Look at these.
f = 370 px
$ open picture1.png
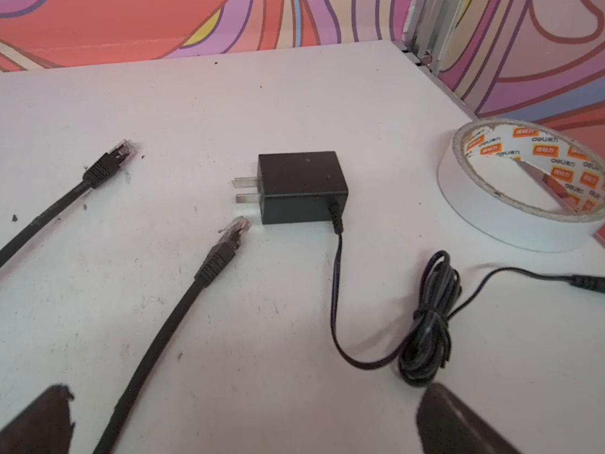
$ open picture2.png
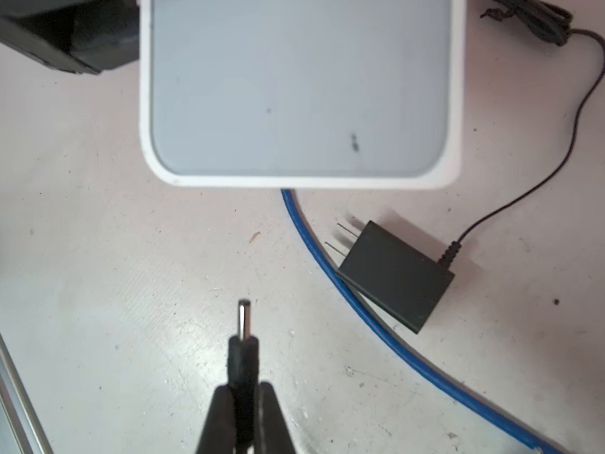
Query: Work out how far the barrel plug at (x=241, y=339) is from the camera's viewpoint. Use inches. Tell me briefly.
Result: Close to 3.8 inches.
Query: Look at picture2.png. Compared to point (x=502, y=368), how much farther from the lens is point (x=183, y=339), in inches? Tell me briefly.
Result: Point (x=183, y=339) sits 1.5 inches further back.
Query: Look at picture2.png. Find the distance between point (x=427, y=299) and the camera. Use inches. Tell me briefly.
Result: 7.9 inches from the camera.
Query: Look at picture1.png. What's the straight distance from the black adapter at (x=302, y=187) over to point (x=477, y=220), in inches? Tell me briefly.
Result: The distance is about 4.1 inches.
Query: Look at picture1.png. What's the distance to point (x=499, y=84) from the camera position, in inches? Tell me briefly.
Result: 14.8 inches.
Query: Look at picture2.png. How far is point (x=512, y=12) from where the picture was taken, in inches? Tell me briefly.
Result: About 9.0 inches from the camera.
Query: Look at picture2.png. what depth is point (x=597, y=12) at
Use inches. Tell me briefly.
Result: Roughly 9.1 inches from the viewpoint.
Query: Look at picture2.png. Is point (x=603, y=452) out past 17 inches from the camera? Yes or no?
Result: No.
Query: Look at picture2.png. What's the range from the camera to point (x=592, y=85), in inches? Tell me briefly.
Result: Estimated at 8.9 inches.
